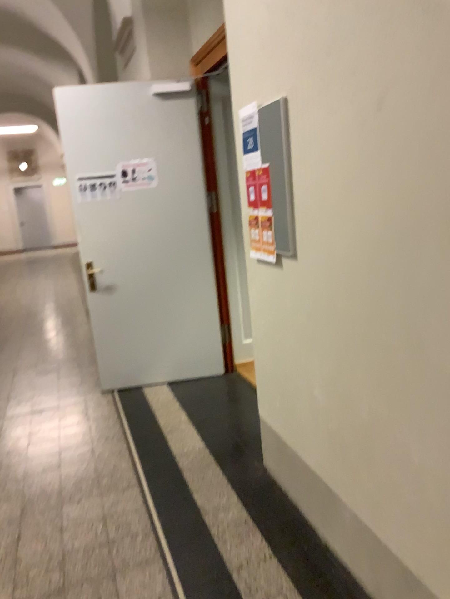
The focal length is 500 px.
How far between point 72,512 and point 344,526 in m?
1.33

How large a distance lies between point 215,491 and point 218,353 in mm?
1737

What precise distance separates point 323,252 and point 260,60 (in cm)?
87

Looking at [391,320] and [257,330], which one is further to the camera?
[257,330]

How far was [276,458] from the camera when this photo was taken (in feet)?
8.32

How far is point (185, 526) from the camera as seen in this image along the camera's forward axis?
7.51ft

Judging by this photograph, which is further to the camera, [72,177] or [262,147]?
[72,177]

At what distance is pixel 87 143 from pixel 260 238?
6.57 ft

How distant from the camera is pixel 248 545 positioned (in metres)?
2.13

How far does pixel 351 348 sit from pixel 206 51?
8.84ft

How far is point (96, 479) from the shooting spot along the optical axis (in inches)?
108

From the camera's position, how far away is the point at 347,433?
6.08ft

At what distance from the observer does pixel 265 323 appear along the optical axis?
8.29 feet

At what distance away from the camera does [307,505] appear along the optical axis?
230 centimetres

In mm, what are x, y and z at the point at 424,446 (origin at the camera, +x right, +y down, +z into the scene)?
(570, 439, 1428)

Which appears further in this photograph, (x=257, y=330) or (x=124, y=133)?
(x=124, y=133)

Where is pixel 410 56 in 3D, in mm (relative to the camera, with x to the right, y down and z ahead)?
(457, -582, 1231)

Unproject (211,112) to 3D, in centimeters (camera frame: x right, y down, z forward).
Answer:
(-10, -140, 389)

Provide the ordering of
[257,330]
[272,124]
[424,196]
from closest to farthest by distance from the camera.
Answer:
[424,196] < [272,124] < [257,330]

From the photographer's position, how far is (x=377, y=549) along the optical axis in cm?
175

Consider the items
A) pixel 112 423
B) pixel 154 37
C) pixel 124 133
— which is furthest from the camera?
pixel 154 37

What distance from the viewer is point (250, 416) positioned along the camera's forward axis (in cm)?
330

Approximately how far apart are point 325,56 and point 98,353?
3076mm
